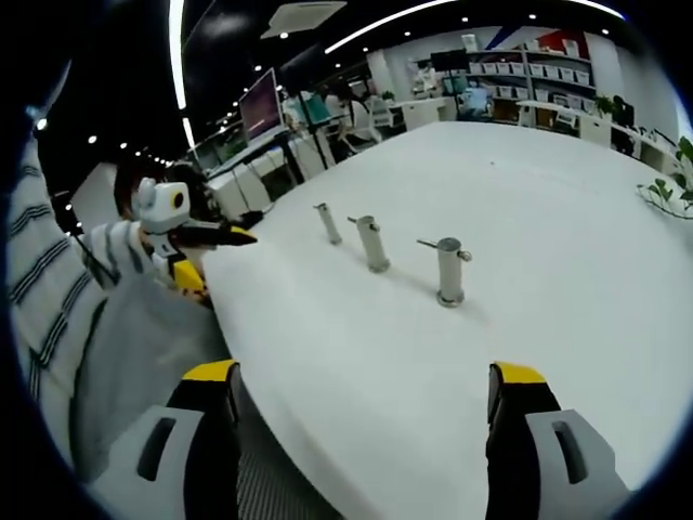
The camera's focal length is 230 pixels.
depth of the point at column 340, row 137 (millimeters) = 2158
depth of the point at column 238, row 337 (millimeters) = 249
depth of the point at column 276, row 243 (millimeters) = 405
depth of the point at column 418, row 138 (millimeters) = 737
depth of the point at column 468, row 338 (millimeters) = 169
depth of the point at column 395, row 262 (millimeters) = 269
